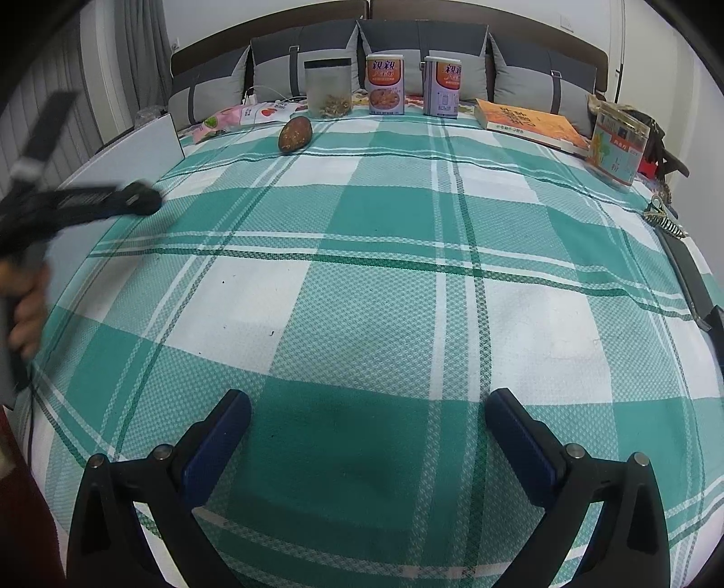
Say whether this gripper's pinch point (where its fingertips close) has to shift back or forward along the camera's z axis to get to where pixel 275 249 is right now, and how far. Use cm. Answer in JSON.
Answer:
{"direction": "forward", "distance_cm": 4.9}

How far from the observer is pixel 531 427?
7.5 centimetres

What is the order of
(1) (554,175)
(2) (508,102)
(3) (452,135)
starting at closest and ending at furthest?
(1) (554,175) → (3) (452,135) → (2) (508,102)

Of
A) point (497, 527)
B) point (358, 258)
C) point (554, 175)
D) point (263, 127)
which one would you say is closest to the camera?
point (497, 527)

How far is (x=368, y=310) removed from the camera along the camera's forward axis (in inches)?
5.63

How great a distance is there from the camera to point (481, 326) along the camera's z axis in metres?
0.133

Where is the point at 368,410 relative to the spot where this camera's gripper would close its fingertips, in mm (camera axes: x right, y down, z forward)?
(0, 5, -18)

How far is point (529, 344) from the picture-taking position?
0.124 m

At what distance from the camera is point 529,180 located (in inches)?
9.35

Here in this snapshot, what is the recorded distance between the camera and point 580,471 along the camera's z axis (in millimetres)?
50

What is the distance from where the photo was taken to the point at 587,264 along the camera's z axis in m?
0.158

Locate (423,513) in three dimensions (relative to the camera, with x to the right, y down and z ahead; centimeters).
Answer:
(2.2, 7.6, 8.3)

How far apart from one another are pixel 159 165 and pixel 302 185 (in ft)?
1.047

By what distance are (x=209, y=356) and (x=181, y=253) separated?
0.114 meters

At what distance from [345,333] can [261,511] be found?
0.300ft

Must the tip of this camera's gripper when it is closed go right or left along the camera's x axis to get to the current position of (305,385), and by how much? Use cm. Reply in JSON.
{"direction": "left", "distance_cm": 2.8}

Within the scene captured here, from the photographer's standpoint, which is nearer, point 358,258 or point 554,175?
point 358,258

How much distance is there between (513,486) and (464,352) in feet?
0.219

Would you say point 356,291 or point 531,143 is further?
point 531,143

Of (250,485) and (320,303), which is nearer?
(250,485)

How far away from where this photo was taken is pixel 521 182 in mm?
234

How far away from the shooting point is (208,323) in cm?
14.2

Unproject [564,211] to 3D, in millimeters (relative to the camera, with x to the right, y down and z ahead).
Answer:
(187, -93, 201)

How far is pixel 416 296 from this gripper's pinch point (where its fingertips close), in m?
0.054

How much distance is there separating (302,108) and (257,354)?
599 millimetres

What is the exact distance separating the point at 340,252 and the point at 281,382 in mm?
90

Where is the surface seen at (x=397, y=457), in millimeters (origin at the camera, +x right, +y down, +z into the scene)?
(12, 57, 98)
